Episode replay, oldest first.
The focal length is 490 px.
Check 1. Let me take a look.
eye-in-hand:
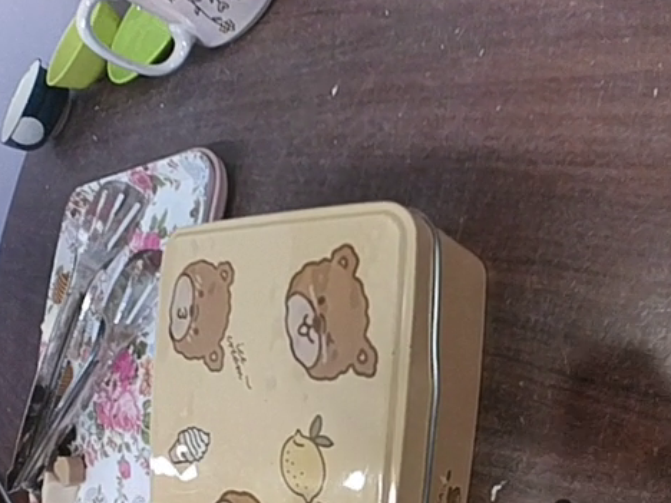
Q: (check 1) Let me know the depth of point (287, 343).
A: roughly 148mm
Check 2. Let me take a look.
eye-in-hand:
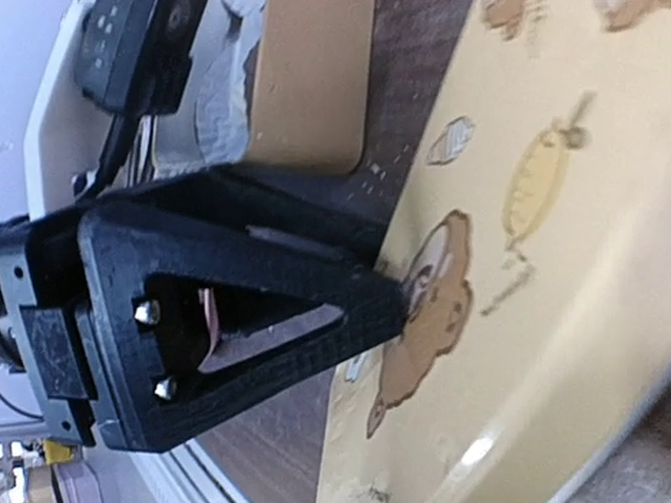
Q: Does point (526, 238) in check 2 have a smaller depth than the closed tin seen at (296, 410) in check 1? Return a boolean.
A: true
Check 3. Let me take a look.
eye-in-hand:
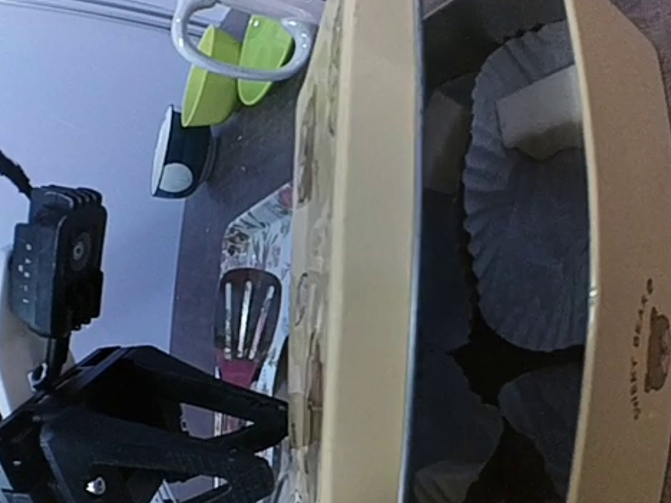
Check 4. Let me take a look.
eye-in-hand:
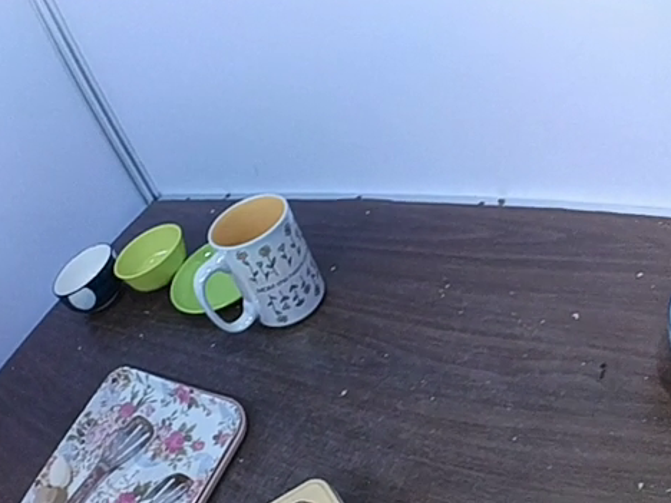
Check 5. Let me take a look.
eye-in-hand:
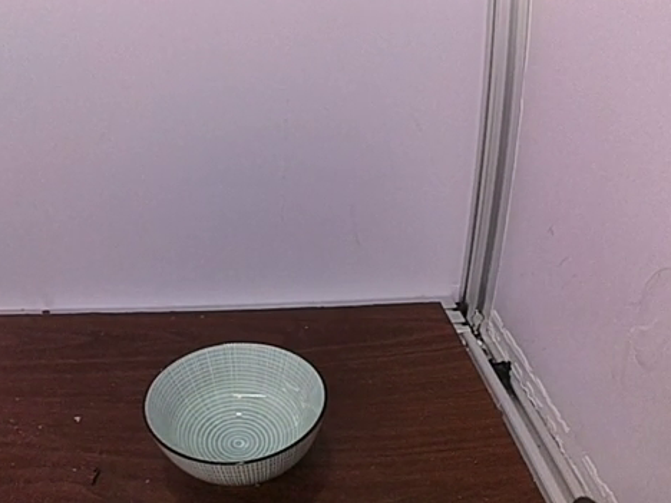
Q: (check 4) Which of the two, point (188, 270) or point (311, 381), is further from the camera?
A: point (188, 270)
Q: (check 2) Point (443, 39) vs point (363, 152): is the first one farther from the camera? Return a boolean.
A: false
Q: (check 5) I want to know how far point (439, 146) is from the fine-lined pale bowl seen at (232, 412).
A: roughly 313mm
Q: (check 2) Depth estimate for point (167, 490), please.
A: roughly 387mm
